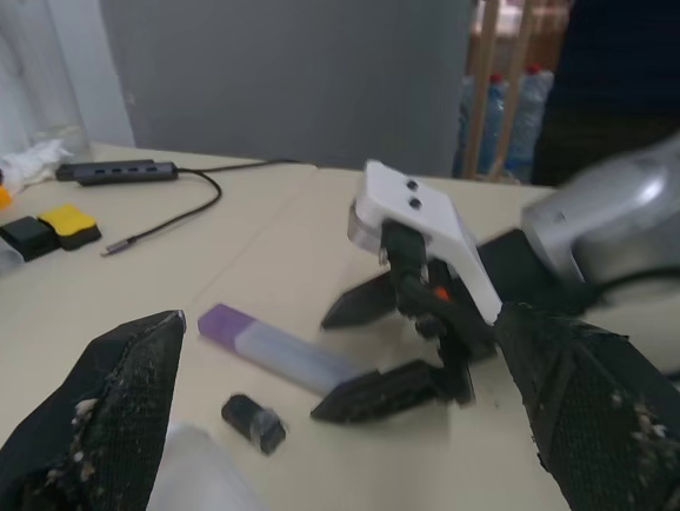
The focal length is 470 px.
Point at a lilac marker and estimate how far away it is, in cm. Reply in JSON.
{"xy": [307, 365], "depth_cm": 27.8}
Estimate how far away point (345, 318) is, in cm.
31.3
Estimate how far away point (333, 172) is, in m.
0.56
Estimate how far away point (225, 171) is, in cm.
58.1
